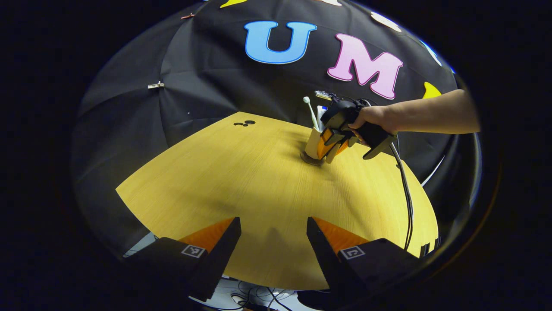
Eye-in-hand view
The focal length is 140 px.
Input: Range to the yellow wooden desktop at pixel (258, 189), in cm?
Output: approximately 30.3 centimeters
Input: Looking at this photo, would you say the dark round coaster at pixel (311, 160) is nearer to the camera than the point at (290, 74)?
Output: yep
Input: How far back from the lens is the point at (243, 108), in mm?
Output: approximately 706 millimeters
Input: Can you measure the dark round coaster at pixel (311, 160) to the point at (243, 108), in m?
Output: approximately 0.514 meters
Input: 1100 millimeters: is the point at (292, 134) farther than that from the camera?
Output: nope
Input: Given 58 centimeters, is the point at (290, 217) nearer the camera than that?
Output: yep
